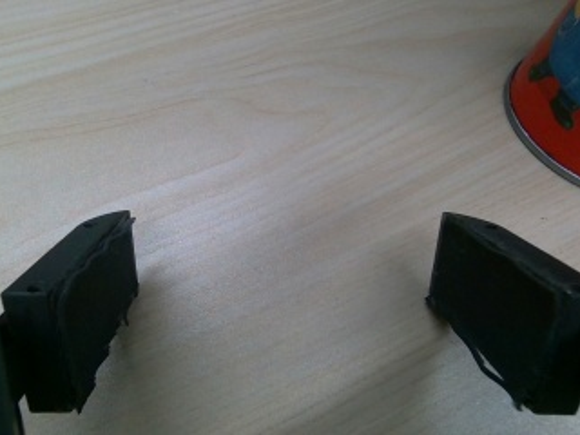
<question>What's the depth to the point at (x=477, y=196) in centimeters?</question>
<answer>12.5</answer>
<question>What distance is the point at (x=269, y=46) from the camera at in centimeters?</question>
<answer>15.0</answer>
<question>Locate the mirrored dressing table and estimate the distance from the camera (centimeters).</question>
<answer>Not in frame.</answer>
